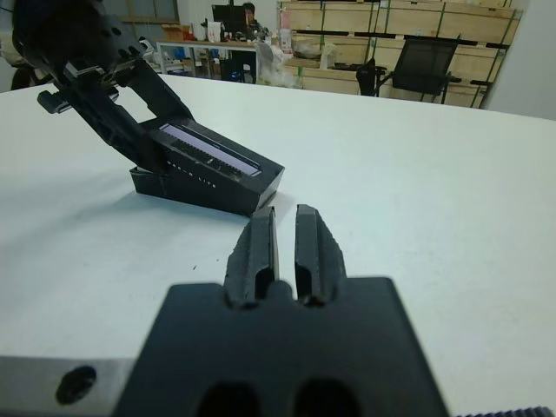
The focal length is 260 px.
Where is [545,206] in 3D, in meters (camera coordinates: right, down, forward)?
(0.267, -0.017, 0.260)

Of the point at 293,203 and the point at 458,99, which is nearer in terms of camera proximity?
the point at 293,203

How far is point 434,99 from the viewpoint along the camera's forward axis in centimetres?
204.9

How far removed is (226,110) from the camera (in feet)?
1.565

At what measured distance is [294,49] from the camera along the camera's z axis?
99.05 inches

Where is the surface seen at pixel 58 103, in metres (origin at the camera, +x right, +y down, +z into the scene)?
(-0.174, -0.091, 0.192)

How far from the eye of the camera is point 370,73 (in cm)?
206.5

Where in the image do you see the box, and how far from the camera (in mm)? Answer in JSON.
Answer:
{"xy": [164, 185], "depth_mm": 222}

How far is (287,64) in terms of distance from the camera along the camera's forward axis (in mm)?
2602

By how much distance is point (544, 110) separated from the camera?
1.797 m

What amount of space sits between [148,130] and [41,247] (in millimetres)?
113

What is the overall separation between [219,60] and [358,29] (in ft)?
5.751

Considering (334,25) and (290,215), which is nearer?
(290,215)

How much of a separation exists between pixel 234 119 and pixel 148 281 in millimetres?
350

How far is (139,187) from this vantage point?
9.08 inches

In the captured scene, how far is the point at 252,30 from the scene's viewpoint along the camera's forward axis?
2.902 meters

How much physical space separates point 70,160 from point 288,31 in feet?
9.239

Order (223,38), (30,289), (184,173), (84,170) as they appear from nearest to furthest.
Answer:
(30,289)
(184,173)
(84,170)
(223,38)
